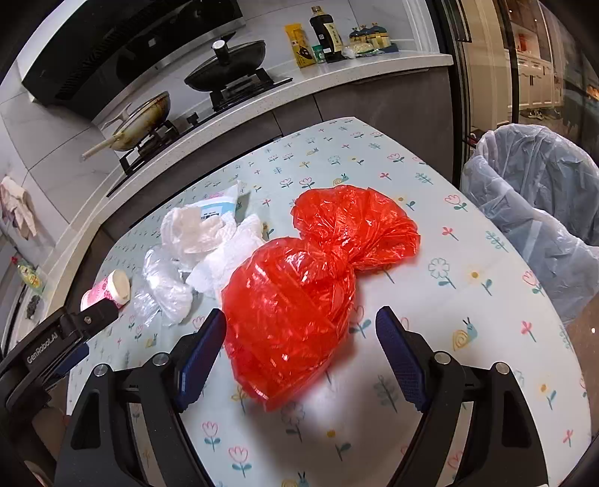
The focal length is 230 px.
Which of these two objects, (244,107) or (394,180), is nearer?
(394,180)

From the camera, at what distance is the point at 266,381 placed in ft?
0.32

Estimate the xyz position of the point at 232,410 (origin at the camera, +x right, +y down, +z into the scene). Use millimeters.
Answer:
(-49, 112, 131)

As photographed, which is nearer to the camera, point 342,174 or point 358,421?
point 358,421

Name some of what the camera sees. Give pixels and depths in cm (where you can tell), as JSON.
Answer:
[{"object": "bin", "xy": [543, 210]}, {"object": "crinkled red plastic bag", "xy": [300, 296], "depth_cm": 10.0}]

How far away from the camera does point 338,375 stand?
12.6 cm

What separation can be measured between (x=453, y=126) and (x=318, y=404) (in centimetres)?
96.8

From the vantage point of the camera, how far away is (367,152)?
267 mm

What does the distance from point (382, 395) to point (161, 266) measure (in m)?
0.22

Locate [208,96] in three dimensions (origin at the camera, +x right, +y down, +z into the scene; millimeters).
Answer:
(-450, -750, 876)

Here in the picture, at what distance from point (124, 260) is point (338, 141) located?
458 mm

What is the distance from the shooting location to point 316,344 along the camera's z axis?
9.9 cm

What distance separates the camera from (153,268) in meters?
0.20

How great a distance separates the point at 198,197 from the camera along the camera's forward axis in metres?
0.37

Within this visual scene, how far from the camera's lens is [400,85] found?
52.5 centimetres

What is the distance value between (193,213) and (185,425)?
0.596 feet

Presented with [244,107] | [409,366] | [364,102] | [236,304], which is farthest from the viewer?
[364,102]

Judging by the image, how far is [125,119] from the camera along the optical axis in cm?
58.0
